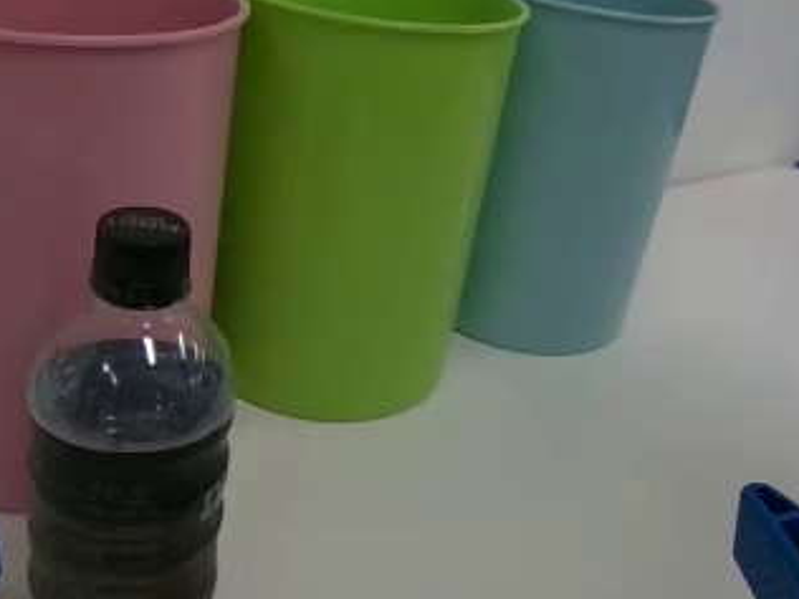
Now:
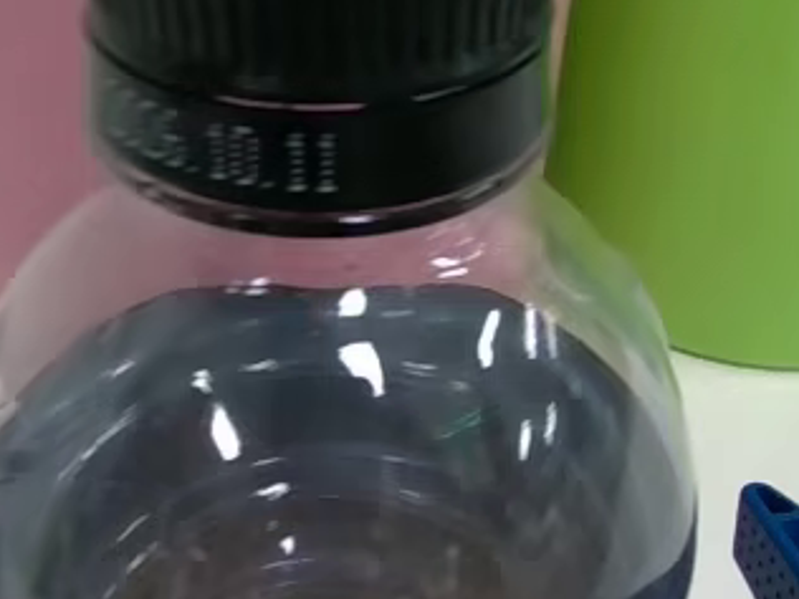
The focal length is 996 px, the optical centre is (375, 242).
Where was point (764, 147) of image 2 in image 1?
[314, 306]
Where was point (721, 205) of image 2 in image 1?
[299, 334]
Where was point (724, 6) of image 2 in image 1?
[289, 242]
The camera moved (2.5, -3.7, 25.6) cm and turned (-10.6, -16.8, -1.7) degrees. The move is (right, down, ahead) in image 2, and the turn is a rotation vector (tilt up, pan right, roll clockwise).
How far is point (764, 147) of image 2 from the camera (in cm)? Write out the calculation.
Match in image 1: (314, 306)
Lens distortion: small
Without the rotation = (314, 306) rotated by (10.6, 16.8, 1.7) degrees = (613, 122)
Parallax in x = 613 − 764 = -151 px
Pixels from centre = 613 − 375 = 238 px
Depth = (focal length × move right − pixels from centre × move ahead) / parallax = (996 × 2.5 − 238 × 25.6) / (-151) = (2490 − 6092.8) / (-151) = -3602.8 / (-151) = 23.9 cm
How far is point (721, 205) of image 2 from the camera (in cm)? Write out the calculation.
Match in image 1: (299, 334)
Lens distortion: small
Without the rotation = (299, 334) rotated by (10.6, 16.8, 1.7) degrees = (596, 150)
Parallax in x = 596 − 721 = -125 px
Pixels from centre = 596 − 375 = 221 px
Depth = (focal length × move right − pixels from centre × move ahead) / parallax = (996 × 2.5 − 221 × 25.6) / (-125) = (2490 − 5657.6) / (-125) = -3167.6 / (-125) = 25.3 cm
